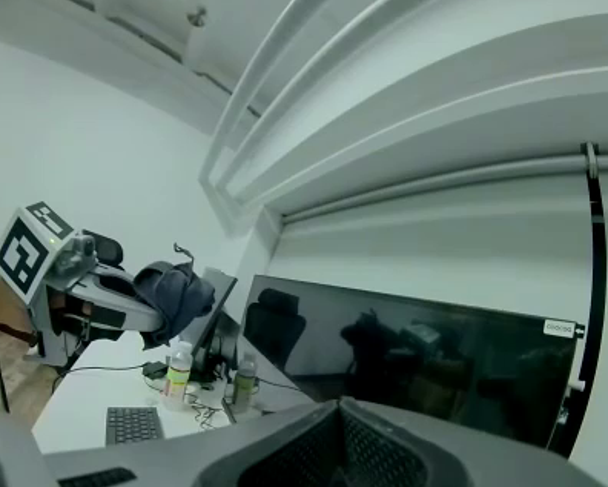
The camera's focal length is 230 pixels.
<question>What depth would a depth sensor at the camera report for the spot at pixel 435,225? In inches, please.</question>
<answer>It's about 28.1 inches away.</answer>
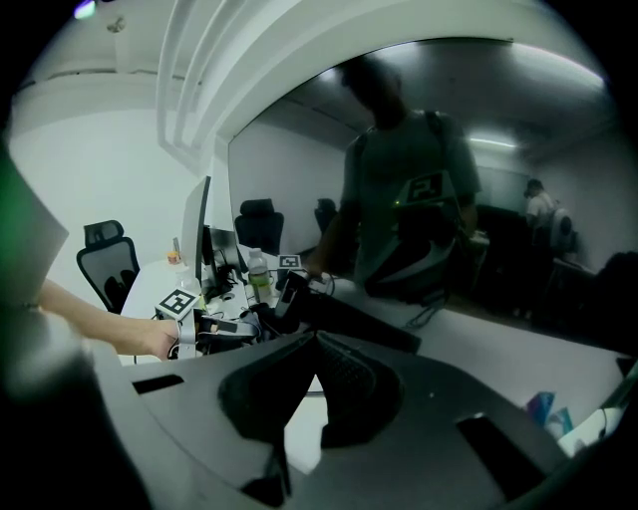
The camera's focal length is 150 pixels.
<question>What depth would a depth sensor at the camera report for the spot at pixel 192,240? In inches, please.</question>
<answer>It's about 15.1 inches away.</answer>
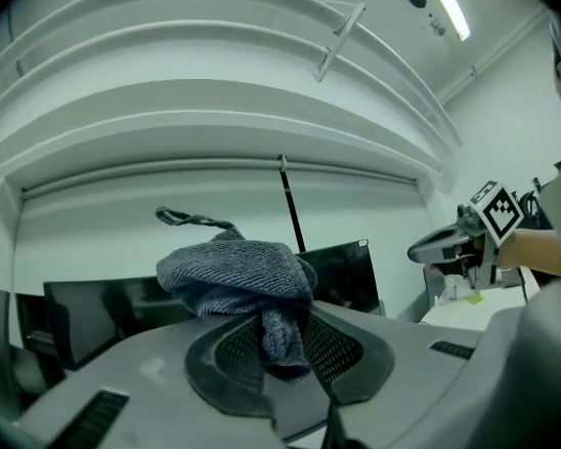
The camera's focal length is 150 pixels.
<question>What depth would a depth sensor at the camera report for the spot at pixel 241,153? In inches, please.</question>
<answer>It's about 28.8 inches away.</answer>
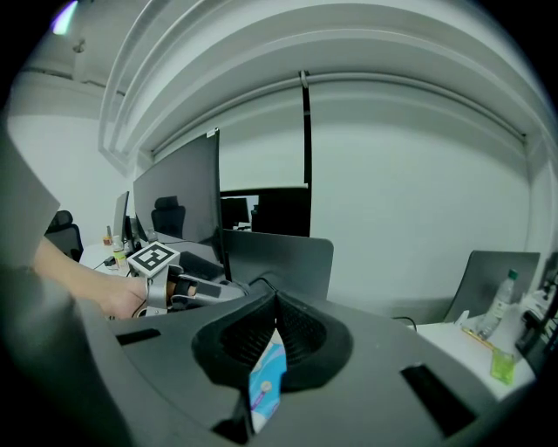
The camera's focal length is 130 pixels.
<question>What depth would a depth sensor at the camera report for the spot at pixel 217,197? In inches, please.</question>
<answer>It's about 8.5 inches away.</answer>
